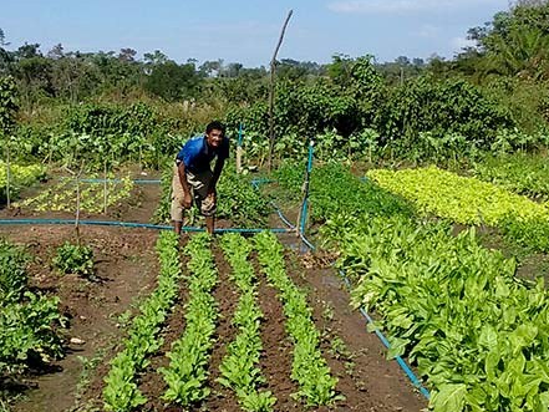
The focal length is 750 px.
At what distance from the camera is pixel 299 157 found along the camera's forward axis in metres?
18.6

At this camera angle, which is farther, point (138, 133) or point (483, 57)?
point (483, 57)

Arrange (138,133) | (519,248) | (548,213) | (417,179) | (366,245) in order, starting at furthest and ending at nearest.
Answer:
(138,133) → (417,179) → (548,213) → (519,248) → (366,245)

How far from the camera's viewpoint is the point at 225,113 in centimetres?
2128

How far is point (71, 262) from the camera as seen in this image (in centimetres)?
772

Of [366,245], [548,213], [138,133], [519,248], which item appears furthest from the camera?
[138,133]

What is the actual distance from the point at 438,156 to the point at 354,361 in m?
13.5

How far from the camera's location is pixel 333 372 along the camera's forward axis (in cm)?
564

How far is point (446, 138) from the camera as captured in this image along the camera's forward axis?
18767mm

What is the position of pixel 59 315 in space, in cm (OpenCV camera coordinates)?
(-179, 91, 615)

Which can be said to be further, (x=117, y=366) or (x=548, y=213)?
(x=548, y=213)

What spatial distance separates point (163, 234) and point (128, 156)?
8782 millimetres

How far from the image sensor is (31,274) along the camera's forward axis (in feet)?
25.1

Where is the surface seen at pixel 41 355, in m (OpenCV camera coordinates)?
(-1.76, 1.13, 5.60)

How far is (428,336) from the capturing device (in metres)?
5.72

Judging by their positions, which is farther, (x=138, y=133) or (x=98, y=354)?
(x=138, y=133)

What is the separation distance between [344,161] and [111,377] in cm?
1371

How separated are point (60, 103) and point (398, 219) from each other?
17.9 metres

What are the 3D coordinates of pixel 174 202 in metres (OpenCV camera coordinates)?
(-1.27, -0.05, 9.48)

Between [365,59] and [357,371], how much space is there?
16187 mm

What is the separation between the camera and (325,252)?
9.26 m

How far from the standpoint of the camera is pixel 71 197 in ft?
43.2

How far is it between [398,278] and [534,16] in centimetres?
3464
